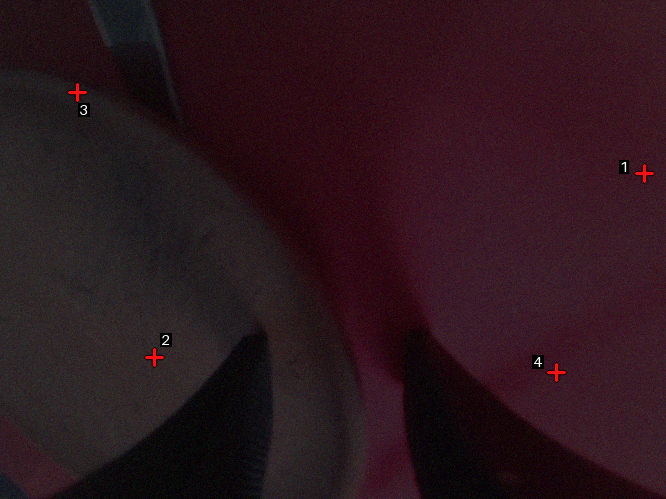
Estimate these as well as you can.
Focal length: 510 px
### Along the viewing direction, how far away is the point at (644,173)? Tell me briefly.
The camera is 8.6 centimeters from the point at (644,173).

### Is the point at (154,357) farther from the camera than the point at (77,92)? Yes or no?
yes

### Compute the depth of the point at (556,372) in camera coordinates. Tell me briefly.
I'd say 11.1 centimeters.

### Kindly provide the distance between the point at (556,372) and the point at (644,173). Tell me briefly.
Around 4.7 centimeters, point to point.

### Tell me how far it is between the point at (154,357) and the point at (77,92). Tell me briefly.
The distance is about 7.2 centimeters.

